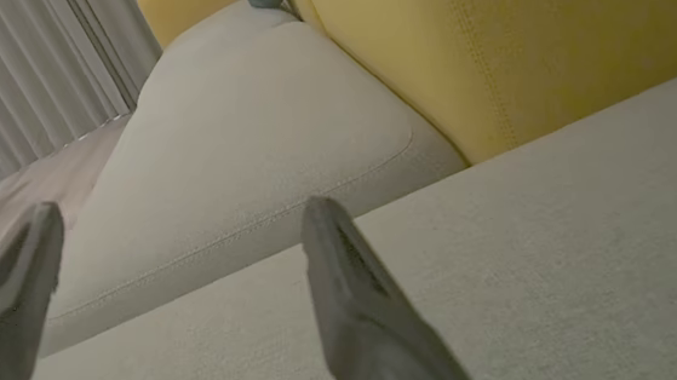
1. Need depth of point <12, 105> from the camera.
Point <12, 105> sits about 360cm away.
2. Need depth of point <132, 190> from the camera.
Point <132, 190> sits about 85cm away.
3. Need depth of point <17, 306> from the camera.
Point <17, 306> sits about 8cm away.
4. Need depth of point <468, 201> from the camera.
Point <468, 201> sits about 46cm away.
